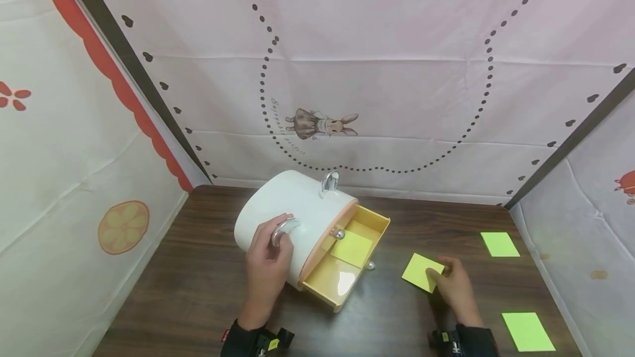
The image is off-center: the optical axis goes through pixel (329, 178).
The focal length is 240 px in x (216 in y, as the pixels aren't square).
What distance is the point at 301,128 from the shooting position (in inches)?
23.16

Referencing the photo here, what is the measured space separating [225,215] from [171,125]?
0.305 metres

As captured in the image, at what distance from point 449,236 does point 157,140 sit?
82.2cm

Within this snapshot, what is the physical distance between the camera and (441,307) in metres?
0.549

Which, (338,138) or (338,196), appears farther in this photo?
(338,138)

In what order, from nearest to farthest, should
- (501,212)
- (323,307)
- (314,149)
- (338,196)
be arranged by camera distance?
(338,196)
(323,307)
(314,149)
(501,212)

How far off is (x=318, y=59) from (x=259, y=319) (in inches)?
19.79

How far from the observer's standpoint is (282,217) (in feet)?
1.280

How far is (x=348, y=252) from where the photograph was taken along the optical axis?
54.2 cm

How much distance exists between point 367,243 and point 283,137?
1.159ft

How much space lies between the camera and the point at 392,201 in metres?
0.804

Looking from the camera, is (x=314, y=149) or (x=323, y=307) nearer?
(x=323, y=307)

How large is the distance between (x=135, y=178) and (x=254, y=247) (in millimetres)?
390

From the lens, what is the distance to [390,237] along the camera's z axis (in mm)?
677

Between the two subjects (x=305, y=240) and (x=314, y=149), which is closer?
(x=305, y=240)

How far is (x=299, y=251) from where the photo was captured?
41.1 cm

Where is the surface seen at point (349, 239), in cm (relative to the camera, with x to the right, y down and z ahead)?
(4.6, 15.7, 55.9)

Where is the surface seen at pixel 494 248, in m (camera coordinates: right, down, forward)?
(0.435, 0.205, 0.638)

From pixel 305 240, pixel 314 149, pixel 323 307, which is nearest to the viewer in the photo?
pixel 305 240

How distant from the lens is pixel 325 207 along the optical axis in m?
0.448

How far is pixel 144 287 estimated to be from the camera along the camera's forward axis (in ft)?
1.917

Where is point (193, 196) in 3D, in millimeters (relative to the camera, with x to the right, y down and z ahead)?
(-436, 62, 770)

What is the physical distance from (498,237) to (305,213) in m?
0.562
